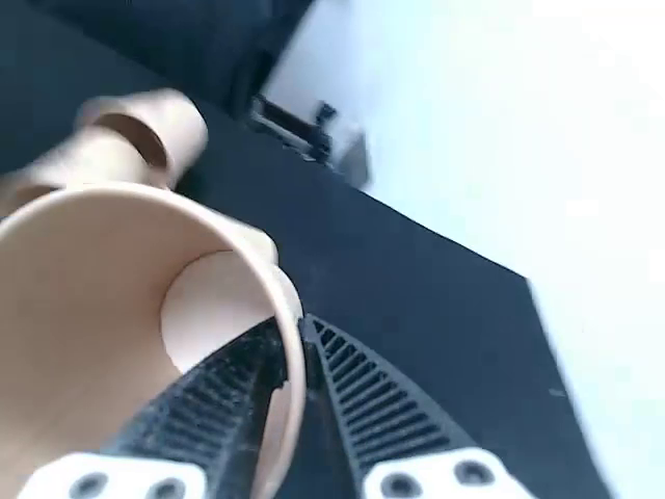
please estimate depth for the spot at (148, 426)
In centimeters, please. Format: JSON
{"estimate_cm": 8.9}
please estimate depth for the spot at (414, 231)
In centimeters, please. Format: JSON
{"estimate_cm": 57.2}
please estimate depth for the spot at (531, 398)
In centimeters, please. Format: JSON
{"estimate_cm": 55.0}
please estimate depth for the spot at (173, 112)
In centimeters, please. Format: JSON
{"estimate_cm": 36.5}
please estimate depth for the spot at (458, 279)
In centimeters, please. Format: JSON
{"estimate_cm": 58.9}
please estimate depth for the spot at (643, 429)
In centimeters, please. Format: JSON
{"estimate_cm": 61.1}
